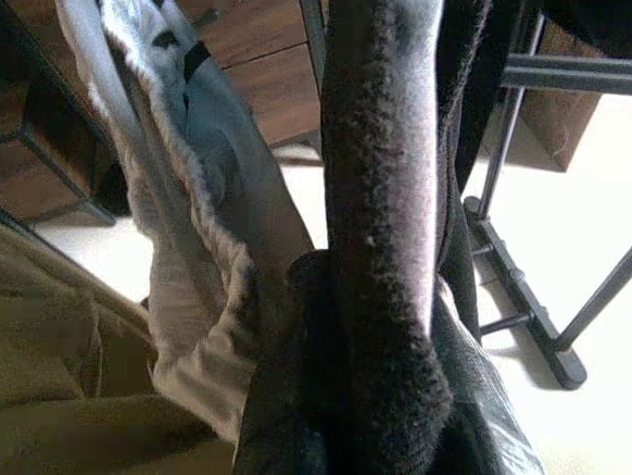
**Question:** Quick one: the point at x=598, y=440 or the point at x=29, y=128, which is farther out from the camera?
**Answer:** the point at x=29, y=128

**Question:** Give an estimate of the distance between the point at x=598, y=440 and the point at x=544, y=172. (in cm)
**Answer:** 55.3 cm

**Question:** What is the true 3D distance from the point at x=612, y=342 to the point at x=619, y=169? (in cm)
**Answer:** 38.6 cm

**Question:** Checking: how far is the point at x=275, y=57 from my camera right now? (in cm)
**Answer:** 67.9 cm

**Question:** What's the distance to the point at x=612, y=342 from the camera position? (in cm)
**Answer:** 73.3 cm

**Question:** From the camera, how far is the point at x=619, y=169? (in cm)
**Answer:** 90.4 cm

